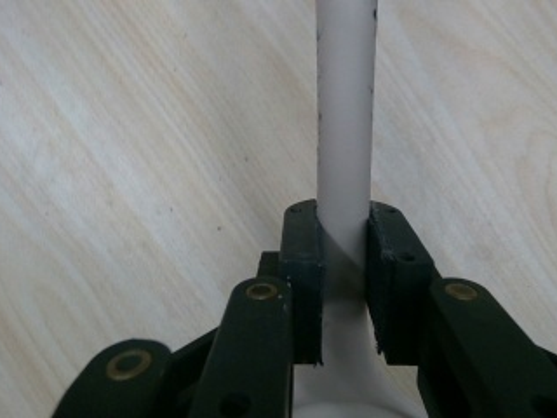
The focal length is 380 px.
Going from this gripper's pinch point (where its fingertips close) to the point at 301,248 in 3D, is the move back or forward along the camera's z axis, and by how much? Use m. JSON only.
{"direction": "back", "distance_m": 0.033}

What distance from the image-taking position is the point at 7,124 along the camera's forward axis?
0.478ft

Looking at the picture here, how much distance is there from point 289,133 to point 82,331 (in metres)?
0.104

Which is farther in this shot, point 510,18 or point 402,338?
point 510,18

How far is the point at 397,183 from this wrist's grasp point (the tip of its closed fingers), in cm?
4.8

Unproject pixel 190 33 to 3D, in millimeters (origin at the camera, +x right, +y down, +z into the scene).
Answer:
(-34, -68, 150)

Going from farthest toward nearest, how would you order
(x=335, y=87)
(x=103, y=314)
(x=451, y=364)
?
(x=103, y=314) > (x=335, y=87) > (x=451, y=364)

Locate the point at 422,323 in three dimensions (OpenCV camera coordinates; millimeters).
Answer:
(29, 23, 74)

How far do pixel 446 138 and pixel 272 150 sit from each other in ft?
0.229

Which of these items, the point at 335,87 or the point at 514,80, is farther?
the point at 514,80

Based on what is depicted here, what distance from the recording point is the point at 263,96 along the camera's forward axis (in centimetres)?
14.8

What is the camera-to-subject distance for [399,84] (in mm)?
148

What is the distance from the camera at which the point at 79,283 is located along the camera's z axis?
141mm

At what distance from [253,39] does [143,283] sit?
0.102 meters

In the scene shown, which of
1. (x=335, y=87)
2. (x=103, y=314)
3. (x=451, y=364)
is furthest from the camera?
(x=103, y=314)

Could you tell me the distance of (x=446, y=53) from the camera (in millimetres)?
150

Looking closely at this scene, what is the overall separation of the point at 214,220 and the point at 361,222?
6.9 cm

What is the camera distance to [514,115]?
148 millimetres

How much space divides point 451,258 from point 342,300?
7.3cm

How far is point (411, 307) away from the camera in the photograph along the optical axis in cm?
7.4

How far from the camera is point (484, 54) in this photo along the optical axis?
0.150 meters

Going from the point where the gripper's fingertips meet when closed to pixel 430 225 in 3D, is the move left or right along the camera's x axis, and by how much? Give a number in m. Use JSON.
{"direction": "right", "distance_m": 0.042}

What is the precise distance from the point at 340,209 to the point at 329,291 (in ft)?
0.069

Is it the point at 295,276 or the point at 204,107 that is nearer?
the point at 295,276

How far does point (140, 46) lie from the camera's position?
5.87 inches

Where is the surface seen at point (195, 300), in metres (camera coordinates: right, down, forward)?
(-0.030, 0.034, 0.141)

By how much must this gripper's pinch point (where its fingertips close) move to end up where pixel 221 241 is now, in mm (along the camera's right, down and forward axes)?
(-38, 6, 32)
